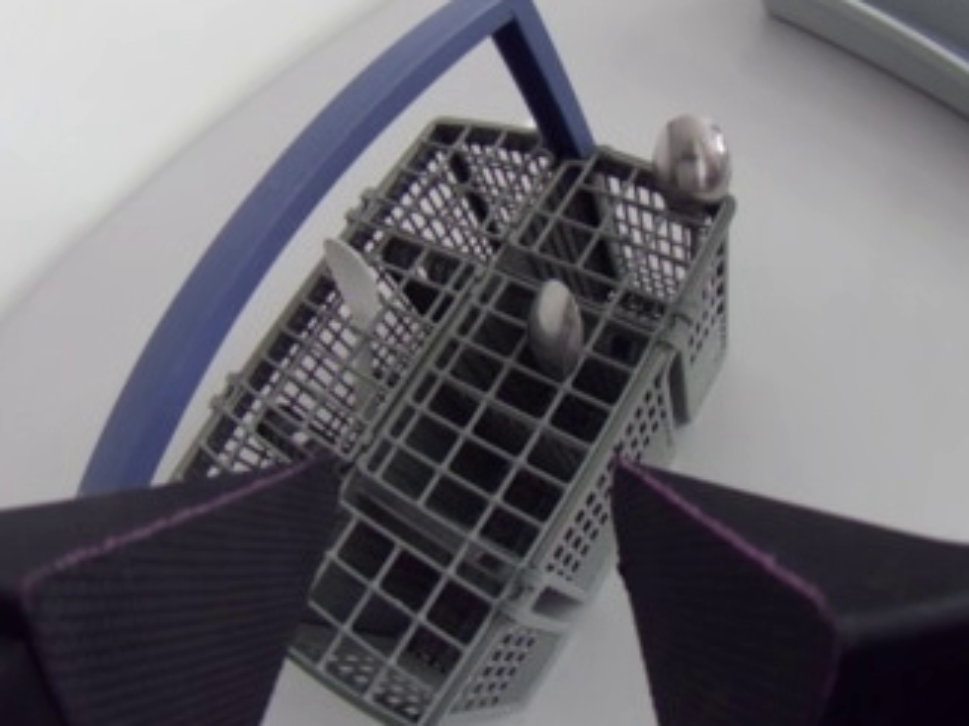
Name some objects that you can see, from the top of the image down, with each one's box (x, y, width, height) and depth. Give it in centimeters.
metal spoon: [652, 116, 80, 88], 22.6 cm
metal spoon: [527, 279, 60, 100], 20.7 cm

